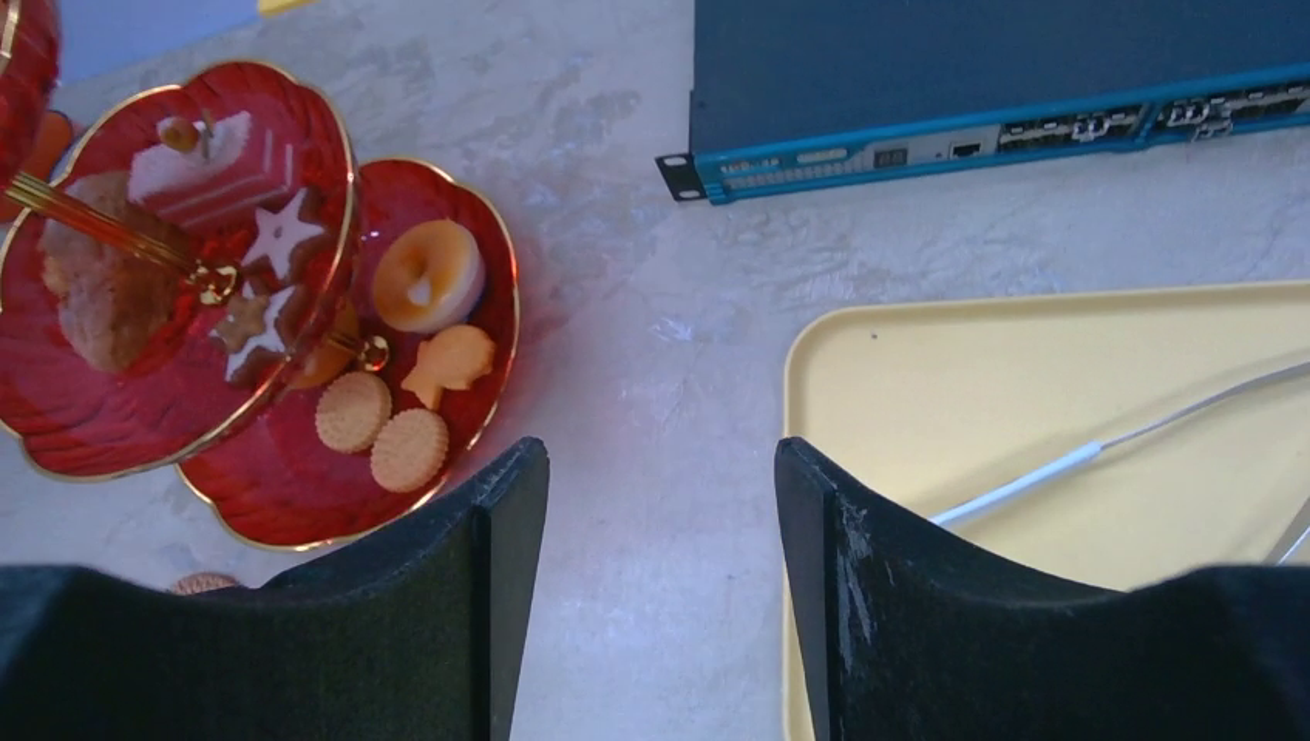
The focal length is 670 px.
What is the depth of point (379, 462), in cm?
37.3
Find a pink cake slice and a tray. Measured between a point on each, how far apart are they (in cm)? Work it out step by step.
Pink cake slice: pixel (203, 193), depth ≈ 29.5 cm
Tray: pixel (943, 394), depth ≈ 31.2 cm
Difference across the image ≈ 34.7 cm
Depth difference = 31.2 - 29.5 = 1.7 cm
Distance = √(difference across the image² + depth difference²) = √(34.7² + 1.7²) = 34.7 cm
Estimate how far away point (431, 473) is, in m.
0.362
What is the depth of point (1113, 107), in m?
0.293
